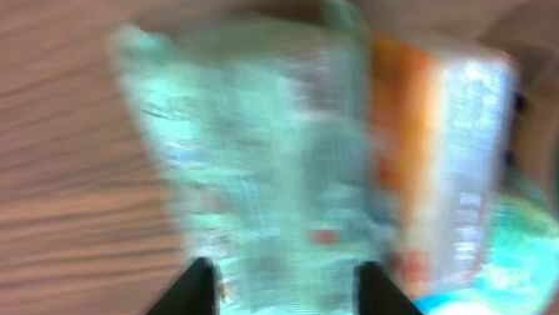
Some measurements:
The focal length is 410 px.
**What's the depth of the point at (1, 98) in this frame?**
About 16.0 cm.

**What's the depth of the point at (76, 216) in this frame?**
About 18.2 cm.

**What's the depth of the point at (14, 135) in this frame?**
About 16.7 cm.

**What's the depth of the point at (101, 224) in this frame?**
About 18.3 cm.

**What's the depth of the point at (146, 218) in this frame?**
About 18.1 cm.

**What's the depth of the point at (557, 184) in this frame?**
About 10.5 cm.

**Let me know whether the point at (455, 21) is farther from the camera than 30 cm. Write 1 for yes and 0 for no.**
0

